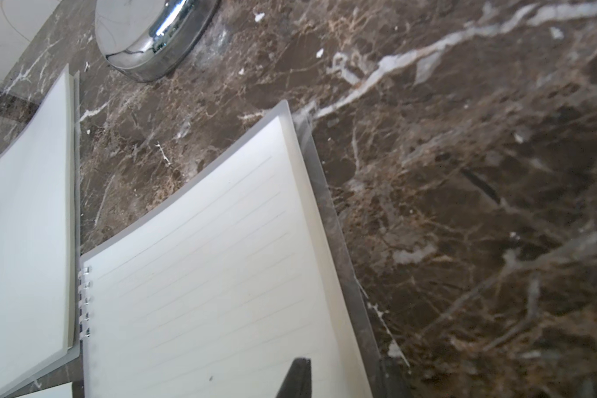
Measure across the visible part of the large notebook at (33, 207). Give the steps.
Physical size: about 26.2 cm
Endpoints: (25, 383), (39, 106)
Apparent size = sqrt((39 - 25)^2 + (383 - 106)^2) = 277 px
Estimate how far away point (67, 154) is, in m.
0.27
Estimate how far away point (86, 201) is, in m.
0.24
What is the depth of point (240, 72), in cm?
17.2
